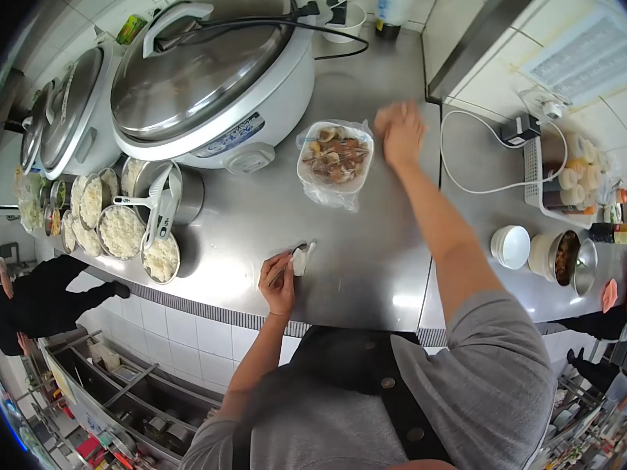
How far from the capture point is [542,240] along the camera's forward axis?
18.00 inches

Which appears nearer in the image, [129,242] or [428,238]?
[428,238]

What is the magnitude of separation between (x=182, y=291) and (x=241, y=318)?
3.714 feet

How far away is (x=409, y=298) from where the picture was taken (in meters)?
0.546

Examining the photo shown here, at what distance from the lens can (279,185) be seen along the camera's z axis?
0.561 meters

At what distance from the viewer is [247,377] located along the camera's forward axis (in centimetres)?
42.2

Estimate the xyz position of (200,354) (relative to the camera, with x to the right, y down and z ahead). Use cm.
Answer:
(-92.7, 95.0, 161.3)

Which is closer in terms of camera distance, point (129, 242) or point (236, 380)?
point (236, 380)

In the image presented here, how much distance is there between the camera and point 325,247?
22.10 inches

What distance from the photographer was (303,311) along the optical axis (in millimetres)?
557

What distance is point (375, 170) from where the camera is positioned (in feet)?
1.765

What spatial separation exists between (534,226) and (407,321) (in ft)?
1.631

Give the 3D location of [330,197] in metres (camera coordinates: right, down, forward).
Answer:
(0.035, -0.075, 0.485)

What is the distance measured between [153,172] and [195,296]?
342mm

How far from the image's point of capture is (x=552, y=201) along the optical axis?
1.288ft

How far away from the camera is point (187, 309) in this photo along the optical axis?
1.605 meters

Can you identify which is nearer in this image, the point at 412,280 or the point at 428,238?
the point at 428,238

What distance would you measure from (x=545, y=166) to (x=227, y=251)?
86.8 cm

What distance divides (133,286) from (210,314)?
791 mm

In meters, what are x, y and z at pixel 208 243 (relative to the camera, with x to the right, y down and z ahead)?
(-0.276, 0.022, 0.593)

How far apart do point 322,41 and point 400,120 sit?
0.386m
